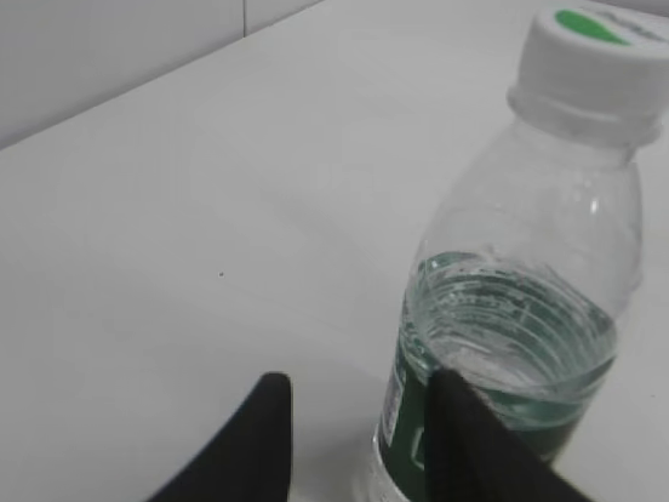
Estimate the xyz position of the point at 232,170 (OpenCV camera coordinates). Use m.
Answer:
(-0.066, -0.052, 0.388)

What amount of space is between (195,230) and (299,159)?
101 millimetres

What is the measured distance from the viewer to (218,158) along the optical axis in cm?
39.8

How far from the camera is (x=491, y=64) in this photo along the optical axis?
22.42 inches

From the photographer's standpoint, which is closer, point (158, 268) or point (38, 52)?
point (158, 268)

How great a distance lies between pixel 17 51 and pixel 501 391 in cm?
36.6

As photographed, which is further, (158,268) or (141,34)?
(141,34)

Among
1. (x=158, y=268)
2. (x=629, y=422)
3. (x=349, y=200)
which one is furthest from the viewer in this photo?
(x=349, y=200)

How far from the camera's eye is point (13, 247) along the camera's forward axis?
1.030ft

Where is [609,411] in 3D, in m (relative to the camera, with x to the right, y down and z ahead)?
(0.119, 0.070, 0.260)

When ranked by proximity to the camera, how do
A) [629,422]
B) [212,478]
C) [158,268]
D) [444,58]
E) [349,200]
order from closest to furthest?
1. [212,478]
2. [629,422]
3. [158,268]
4. [349,200]
5. [444,58]

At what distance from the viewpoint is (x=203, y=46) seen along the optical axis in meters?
0.529

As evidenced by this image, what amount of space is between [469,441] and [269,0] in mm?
579

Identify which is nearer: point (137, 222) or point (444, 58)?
point (137, 222)

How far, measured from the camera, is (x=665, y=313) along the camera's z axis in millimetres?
312

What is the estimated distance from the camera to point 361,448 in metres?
0.238

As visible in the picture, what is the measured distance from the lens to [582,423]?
0.834 feet

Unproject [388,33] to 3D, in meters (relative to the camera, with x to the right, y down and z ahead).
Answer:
(0.056, -0.225, 0.614)

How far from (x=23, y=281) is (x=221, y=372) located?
11.4cm

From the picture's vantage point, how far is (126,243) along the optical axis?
324mm

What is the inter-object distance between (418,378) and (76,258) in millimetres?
217

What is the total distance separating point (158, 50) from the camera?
0.483 meters

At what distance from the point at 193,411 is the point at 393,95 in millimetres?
338
